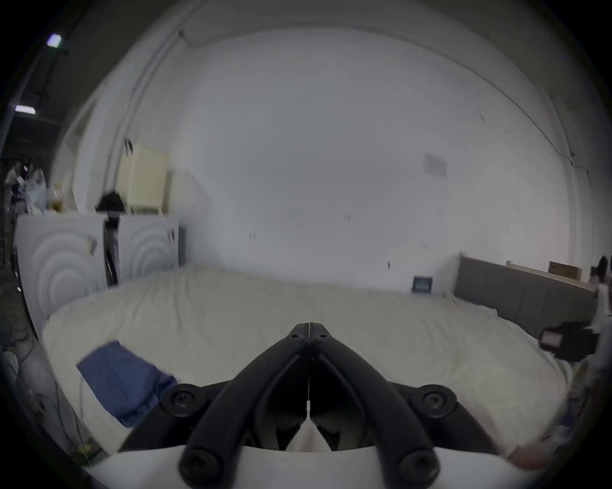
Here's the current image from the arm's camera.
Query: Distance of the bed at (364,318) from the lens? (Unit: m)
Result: approx. 0.775 metres
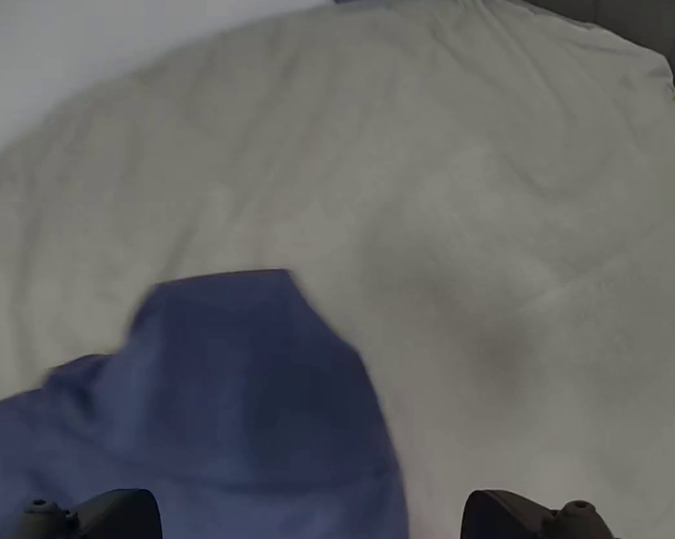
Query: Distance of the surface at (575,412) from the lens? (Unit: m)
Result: approx. 0.156 metres
